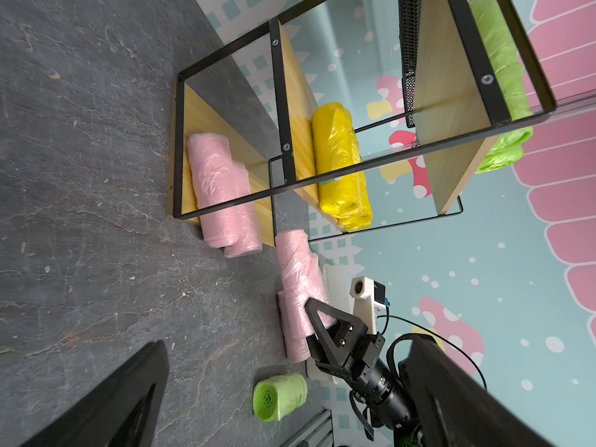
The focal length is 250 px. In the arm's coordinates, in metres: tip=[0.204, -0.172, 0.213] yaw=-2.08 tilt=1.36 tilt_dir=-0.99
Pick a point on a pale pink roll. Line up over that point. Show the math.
Pale pink roll: at (210, 154)
Where the gripper would land: (10, 374)
Gap right in the image ~ 0.072 m
Gap up in the image ~ 0.237 m
Image right, in the arm's axes = (cos(yaw), sin(yaw)) = (cos(-2.08), sin(-2.08)) = (-0.487, -0.873)
Image up, in the arm's axes = (-sin(yaw), cos(yaw)) = (0.873, -0.487)
Move = gap right * image right + gap up * image up = 0.072 * (-0.487, -0.873) + 0.237 * (0.873, -0.487) = (0.172, -0.178) m
New position = tip + move = (0.204, -0.172) + (0.172, -0.178) = (0.376, -0.350) m
Length of the move = sqrt(0.172**2 + (-0.178)**2) = 0.248 m
Lined up before moving (within 0.02 m)? 0.248 >= 0.02, so no
